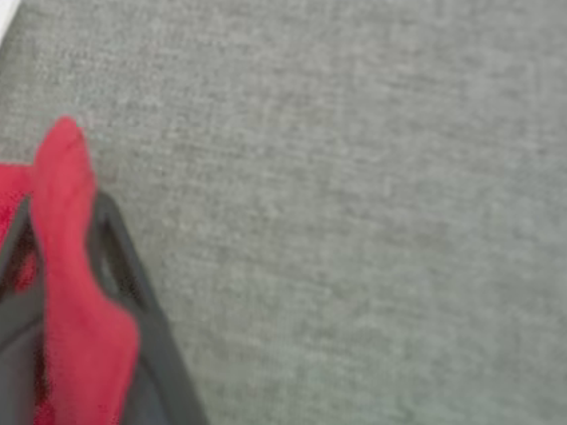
Find the depth of the point at [232, 165]. Roughly is fine. Reply in plain English. The z-distance from the camera to the point at [232, 165] is 107 mm.
The point at [492, 116] further away than the point at [215, 398]? True or false? True.
How much distance separates the camera from the point at [118, 63]? Roughly is fine. Reply in plain English. The camera is separated from the point at [118, 63] by 108 mm.
Where along the depth axis is the point at [174, 257], counting from the camera? Roughly is fine. Reply in plain English. The point at [174, 257] has a depth from the camera of 101 mm.
how far is it the point at [492, 116] to the point at [174, 257]
Roughly is fine. Reply in plain English. The Euclidean distance from the point at [492, 116] to the point at [174, 257] measures 57 mm.
distance camera the point at [399, 185]
Roughly is fine. Reply in plain English. In this image, the depth of the point at [399, 185] is roughly 113 mm.
